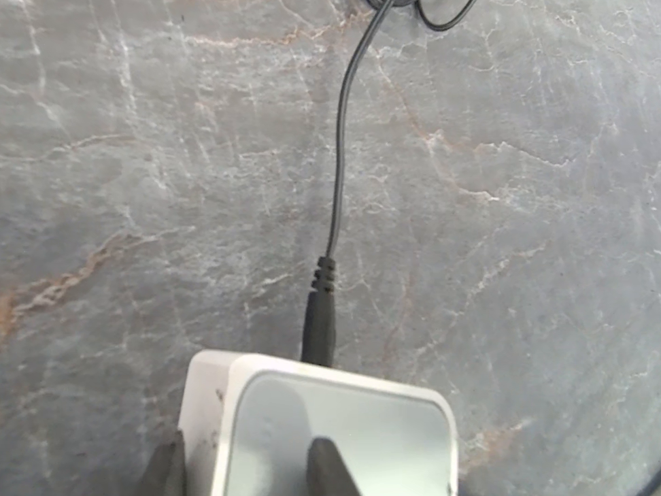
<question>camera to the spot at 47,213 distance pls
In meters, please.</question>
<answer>0.093 m or so.</answer>
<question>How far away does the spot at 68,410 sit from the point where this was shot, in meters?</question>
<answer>I'd say 0.092 m.</answer>
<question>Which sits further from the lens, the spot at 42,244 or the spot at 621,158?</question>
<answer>The spot at 621,158, it's more distant.</answer>
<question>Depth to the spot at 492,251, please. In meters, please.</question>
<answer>Estimated at 0.195 m.</answer>
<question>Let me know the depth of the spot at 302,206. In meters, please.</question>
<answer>Somewhere near 0.139 m.</answer>
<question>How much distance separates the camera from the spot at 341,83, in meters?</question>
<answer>Its depth is about 0.157 m.</answer>
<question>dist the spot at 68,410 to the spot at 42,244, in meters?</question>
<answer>The distance is about 0.034 m.</answer>
